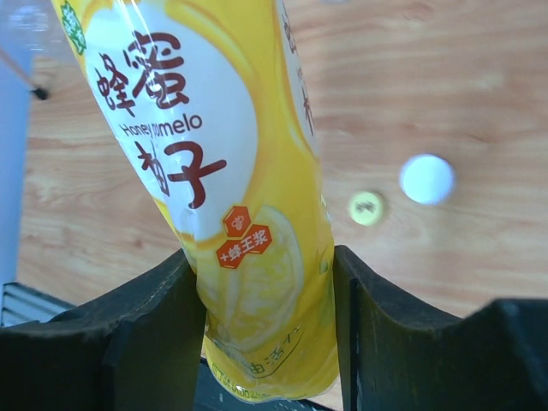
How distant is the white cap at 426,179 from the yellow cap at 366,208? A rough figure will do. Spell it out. six centimetres
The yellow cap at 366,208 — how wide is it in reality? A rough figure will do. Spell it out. three centimetres
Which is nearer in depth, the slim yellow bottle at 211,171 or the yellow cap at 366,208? the slim yellow bottle
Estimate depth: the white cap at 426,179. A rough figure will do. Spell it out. twenty-nine centimetres
